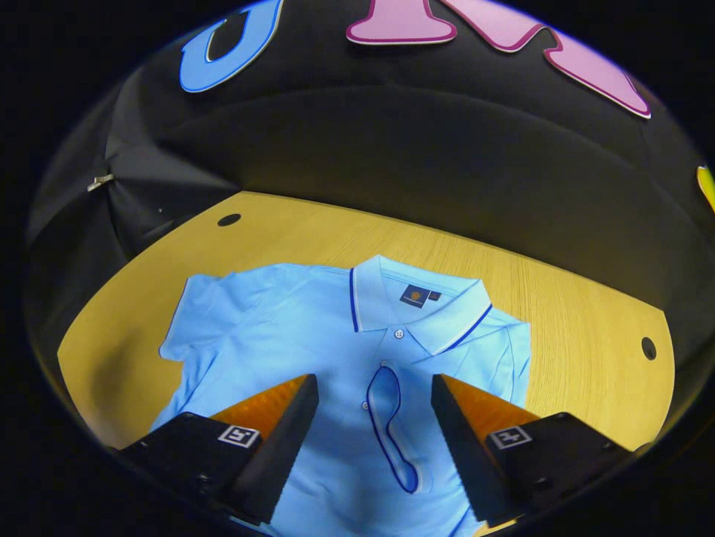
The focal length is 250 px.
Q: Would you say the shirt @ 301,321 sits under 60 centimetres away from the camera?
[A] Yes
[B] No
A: A
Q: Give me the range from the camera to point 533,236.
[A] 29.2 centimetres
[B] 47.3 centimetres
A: A
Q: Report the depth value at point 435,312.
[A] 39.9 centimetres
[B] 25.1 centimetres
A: B
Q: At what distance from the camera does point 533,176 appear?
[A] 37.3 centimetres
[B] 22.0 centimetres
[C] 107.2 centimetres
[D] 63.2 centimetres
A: B
